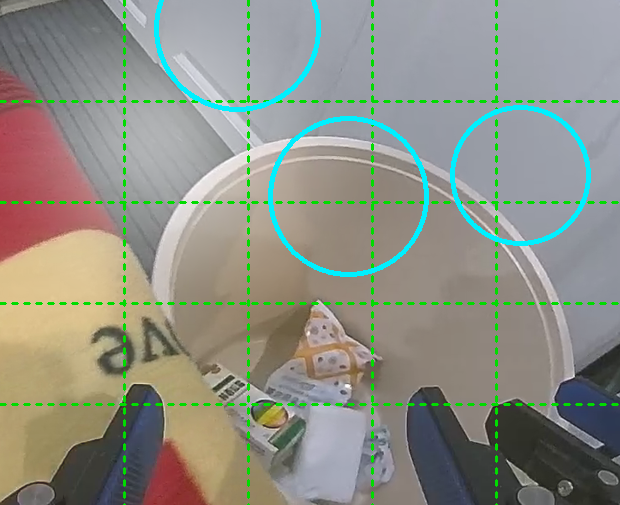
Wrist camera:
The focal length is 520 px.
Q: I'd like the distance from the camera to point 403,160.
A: 0.370 meters
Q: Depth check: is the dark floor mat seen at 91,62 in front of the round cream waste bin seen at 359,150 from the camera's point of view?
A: No
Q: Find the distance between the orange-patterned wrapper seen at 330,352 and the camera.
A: 0.474 meters
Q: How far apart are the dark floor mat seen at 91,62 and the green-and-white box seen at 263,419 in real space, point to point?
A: 0.919 meters
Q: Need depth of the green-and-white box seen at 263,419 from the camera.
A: 0.436 meters
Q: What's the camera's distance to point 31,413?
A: 0.136 meters
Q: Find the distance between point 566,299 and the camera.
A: 0.489 meters
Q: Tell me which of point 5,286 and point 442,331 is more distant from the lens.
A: Point 442,331
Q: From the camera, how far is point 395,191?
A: 0.384 meters
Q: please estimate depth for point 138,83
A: 1.003 meters
